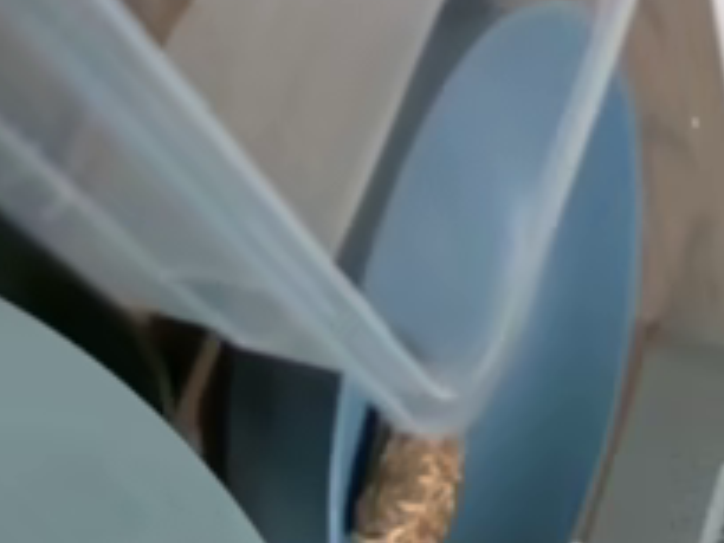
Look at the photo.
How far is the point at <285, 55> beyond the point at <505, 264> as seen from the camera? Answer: 3.6 centimeters
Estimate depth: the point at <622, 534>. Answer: 59.5 centimeters
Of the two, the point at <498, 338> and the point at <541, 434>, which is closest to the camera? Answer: The point at <498, 338>
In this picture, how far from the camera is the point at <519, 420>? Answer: 40.8 centimeters
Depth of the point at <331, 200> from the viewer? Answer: 20.5 centimeters
